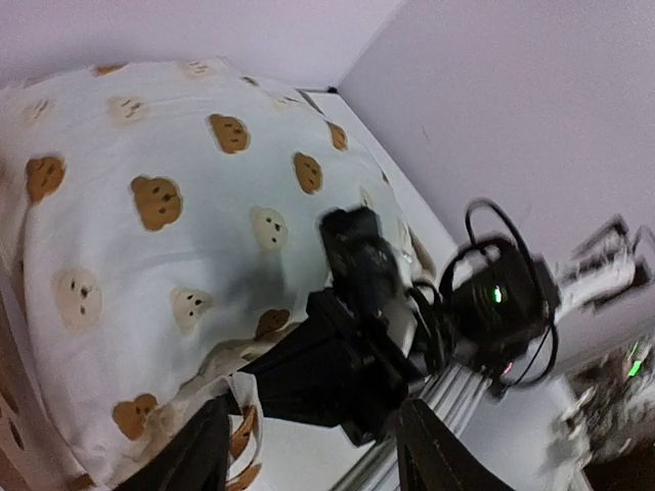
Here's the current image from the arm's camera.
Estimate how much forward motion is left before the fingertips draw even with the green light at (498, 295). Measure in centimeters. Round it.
10
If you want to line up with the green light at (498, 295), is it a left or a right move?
right
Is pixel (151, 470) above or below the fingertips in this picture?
below
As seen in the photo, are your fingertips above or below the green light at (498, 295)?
below
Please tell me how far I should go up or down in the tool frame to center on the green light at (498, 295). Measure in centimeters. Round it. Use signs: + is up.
-3
